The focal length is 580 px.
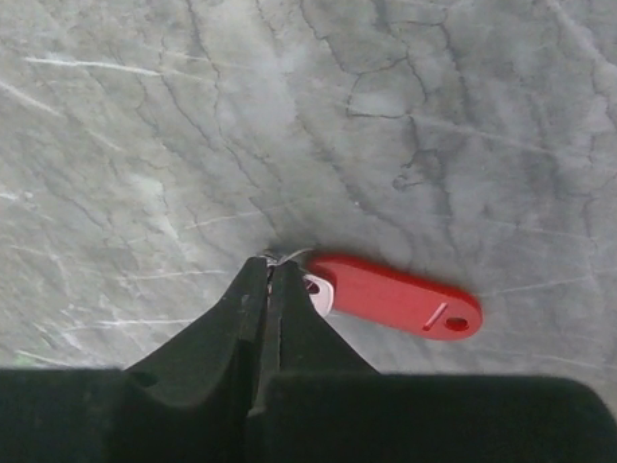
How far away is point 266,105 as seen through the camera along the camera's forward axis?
0.121m

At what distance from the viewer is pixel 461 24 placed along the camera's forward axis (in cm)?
9.9

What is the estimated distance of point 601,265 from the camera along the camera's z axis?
13.5 centimetres

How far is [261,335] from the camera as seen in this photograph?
93 millimetres

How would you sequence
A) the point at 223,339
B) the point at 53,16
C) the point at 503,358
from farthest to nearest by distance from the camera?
the point at 503,358 → the point at 53,16 → the point at 223,339

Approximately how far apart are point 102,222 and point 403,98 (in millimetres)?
93

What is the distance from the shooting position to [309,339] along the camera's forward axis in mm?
91

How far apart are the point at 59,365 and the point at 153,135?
147 millimetres

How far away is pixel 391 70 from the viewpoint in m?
0.109

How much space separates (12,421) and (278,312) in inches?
2.85

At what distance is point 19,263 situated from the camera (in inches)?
7.38

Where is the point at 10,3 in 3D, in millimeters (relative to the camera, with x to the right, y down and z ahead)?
(-61, -46, 114)

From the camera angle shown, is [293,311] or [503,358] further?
[503,358]

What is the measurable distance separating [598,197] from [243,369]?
8.4cm

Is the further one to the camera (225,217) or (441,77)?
(225,217)

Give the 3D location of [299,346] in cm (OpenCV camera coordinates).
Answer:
(-0.1, 1.7, 8.8)

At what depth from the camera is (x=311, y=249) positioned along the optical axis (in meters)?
0.151

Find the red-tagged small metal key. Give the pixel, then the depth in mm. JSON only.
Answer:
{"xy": [393, 298], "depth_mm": 153}
